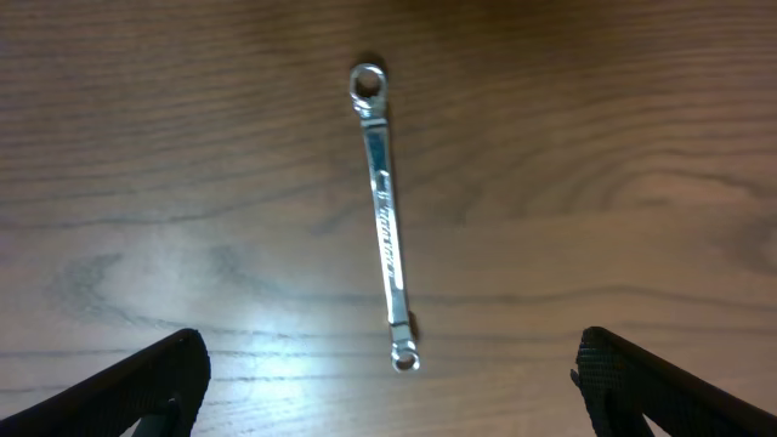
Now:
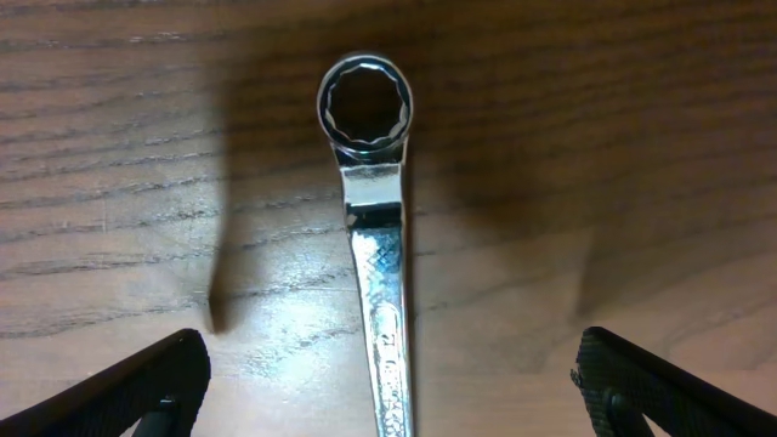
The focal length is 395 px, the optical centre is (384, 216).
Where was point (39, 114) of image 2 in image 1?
[227, 98]
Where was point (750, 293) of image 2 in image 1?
[553, 170]
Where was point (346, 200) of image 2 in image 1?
[363, 124]
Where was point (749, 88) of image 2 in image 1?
[521, 73]
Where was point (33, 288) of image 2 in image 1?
[207, 188]
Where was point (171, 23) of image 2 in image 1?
[288, 58]
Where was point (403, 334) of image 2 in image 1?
[392, 190]
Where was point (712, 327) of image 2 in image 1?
[541, 190]
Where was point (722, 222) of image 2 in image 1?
[529, 134]
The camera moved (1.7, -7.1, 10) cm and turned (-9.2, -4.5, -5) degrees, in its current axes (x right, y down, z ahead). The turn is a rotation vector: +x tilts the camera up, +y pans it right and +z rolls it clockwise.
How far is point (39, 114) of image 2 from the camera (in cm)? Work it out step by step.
In image 1: (227, 98)
Lens distortion: small
Corrected for the turn = (227, 98) rotated by (9.2, 4.5, 5) degrees = (267, 16)
Parallax in x = 267 − 39 = 228 px
Pixels from centre = 267 − 384 = -117 px
Depth = (focal length × move right − pixels from centre × move ahead) ÷ parallax = (395 × 1.7 − (-117) × 10) ÷ 228 = (671.5 − (-1170)) ÷ 228 = 1841.5 ÷ 228 = 8.1 cm
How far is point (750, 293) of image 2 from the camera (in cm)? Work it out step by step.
In image 1: (553, 170)
Lens distortion: small
Corrected for the turn = (553, 170) rotated by (9.2, 4.5, 5) degrees = (603, 118)
Parallax in y = 118 − 293 = -175 px
Pixels from centre = 118 − 216 = -98 px
Depth = (focal length × move down − pixels from centre × move ahead) ÷ parallax = (395 × (-7.1) − (-98) × 10) ÷ (-175) = (-2804.5 − (-980)) ÷ (-175) = -1824.5 ÷ (-175) = 10.4 cm
